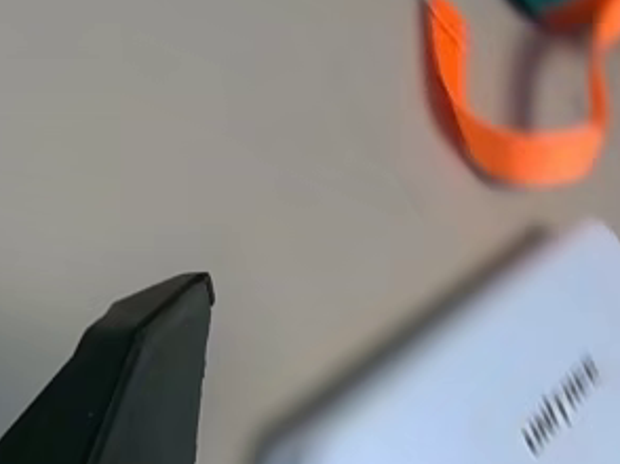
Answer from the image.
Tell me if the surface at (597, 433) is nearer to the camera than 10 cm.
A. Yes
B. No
B
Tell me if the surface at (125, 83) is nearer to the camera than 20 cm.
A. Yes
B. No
B
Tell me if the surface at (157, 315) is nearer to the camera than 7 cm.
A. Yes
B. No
B
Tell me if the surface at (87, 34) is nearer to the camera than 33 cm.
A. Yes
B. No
A
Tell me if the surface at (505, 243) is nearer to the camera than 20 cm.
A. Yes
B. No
B
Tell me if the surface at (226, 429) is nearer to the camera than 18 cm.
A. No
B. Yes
A
